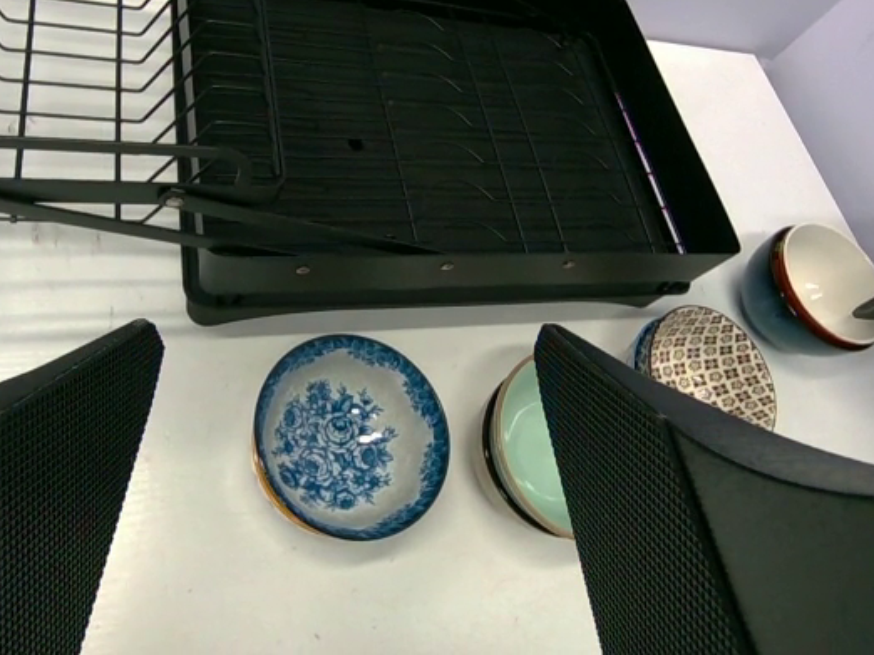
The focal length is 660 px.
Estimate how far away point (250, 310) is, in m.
0.43
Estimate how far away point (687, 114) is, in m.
0.74
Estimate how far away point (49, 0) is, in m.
0.53
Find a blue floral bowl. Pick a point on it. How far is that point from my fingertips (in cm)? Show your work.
Where the fingertips would meet: pixel (344, 335), depth ≈ 14.9 cm
Blue floral bowl: pixel (350, 434), depth ≈ 42.3 cm
Forward = object depth - fingertip depth = 42.3 - 14.9 = 27.4 cm
Right of the fingertips ≈ -0.7 cm
Down from the fingertips ≈ 9.7 cm
Total distance = √(forward² + right² + down²) = √(27.4² + (-0.7)² + 9.7²) = 29.1 cm
